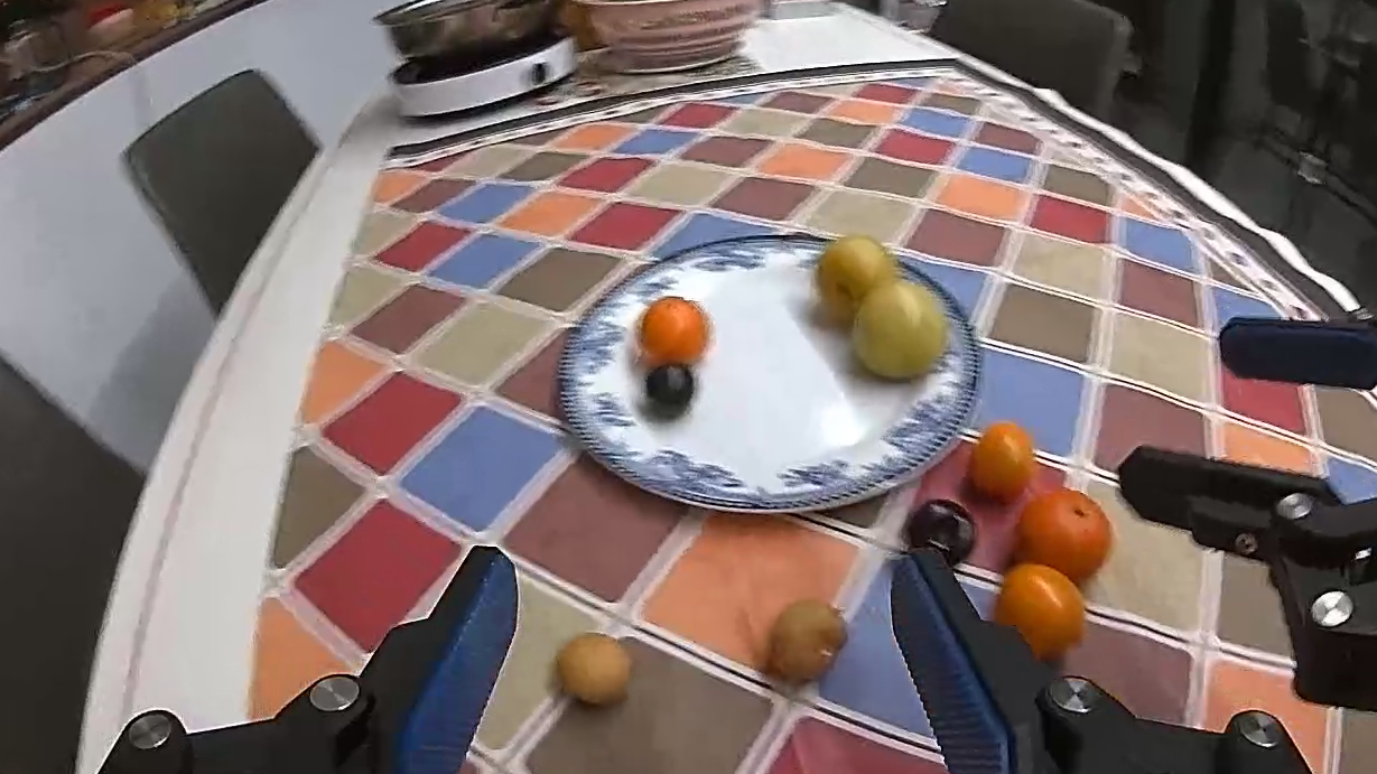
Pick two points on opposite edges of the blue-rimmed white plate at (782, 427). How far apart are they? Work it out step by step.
Real size ≈ 21.5 cm
Opposite edges: (558, 373), (978, 373)
Size in the image = 978 - 558 = 420 px
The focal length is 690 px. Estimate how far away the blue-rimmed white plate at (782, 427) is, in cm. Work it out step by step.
Depth = focal length · real size / size in the image = 690 · 21.5 / 420 = 35.3 cm
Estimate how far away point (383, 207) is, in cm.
59.0
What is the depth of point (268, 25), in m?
1.461
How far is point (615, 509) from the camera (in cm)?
30.1
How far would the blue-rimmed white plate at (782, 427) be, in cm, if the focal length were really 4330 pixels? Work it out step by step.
Depth = focal length · real size / size in the image = 4330 · 21.5 / 420 = 221.7 cm
